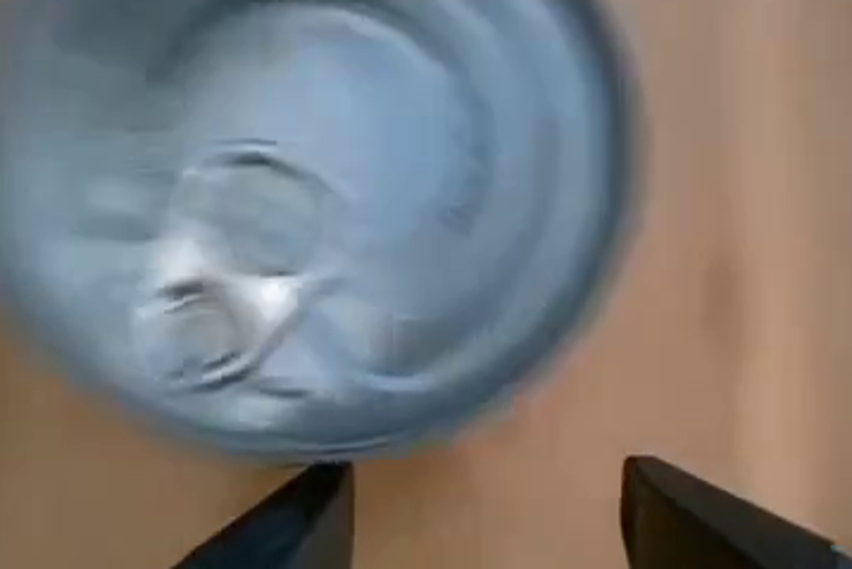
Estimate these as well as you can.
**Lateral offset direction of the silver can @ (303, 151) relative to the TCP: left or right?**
left

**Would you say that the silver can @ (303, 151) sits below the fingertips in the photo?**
no

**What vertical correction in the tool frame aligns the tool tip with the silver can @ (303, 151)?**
up by 45 mm

